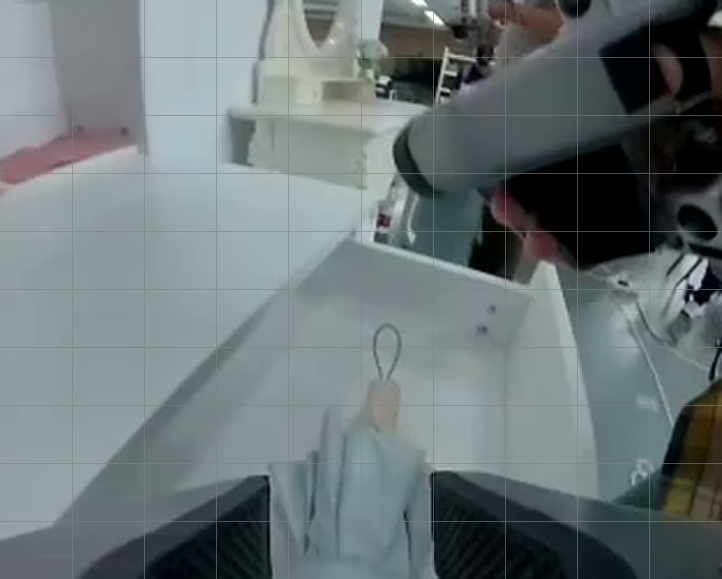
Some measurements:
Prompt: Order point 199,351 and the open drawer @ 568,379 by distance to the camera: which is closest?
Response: Point 199,351.

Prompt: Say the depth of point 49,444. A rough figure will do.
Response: Approximately 11 centimetres.

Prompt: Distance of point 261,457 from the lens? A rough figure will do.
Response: Approximately 25 centimetres.

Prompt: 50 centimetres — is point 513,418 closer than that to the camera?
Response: Yes.

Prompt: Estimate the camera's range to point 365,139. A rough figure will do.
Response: Approximately 87 centimetres.

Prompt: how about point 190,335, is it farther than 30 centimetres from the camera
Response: No.

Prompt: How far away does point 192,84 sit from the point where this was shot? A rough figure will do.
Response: Approximately 75 centimetres.

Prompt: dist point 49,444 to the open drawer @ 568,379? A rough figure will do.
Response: Approximately 29 centimetres.

